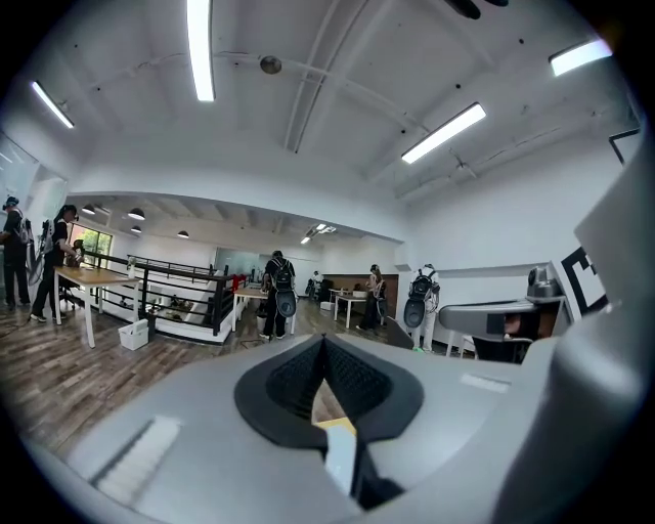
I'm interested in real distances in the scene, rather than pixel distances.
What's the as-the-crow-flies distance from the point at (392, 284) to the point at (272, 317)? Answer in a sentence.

My estimate is 3.13 m.

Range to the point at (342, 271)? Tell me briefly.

Maybe 6.10 m.

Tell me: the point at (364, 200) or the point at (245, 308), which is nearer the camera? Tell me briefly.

Should be the point at (364, 200).

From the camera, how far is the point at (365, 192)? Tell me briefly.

About 3.09 m.

